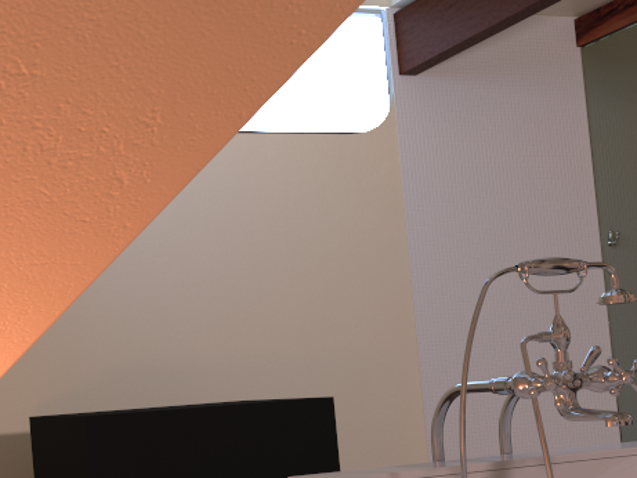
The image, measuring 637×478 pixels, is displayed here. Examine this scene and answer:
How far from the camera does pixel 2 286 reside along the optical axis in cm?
121

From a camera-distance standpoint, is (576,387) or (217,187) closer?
(576,387)

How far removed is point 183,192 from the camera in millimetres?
5211

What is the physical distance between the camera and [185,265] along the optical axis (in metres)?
5.16

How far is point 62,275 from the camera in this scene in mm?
1224

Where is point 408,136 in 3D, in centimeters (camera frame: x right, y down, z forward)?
(41, -47, 574)

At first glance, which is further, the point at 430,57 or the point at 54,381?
the point at 430,57

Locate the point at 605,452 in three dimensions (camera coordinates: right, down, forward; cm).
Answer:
(55, 41, 237)

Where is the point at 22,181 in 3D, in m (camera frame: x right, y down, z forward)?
(-0.27, -0.05, 1.09)

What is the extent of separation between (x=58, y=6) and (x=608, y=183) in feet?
17.6

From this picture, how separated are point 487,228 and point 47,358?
7.18 ft

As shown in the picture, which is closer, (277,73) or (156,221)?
(277,73)

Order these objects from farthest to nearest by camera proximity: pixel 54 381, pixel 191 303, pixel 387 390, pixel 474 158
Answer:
pixel 474 158, pixel 387 390, pixel 191 303, pixel 54 381

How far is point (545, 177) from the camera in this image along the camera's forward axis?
19.8 feet

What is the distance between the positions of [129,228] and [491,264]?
4736 millimetres

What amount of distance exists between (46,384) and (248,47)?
3982mm

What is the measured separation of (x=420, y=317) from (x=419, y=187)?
1.97 feet

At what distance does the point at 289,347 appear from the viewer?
5.31m

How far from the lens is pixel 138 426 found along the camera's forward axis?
382 cm

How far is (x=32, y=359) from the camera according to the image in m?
4.81

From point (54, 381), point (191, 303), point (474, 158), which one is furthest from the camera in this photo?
point (474, 158)

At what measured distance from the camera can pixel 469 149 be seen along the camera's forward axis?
588 centimetres

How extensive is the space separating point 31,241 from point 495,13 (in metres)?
4.16
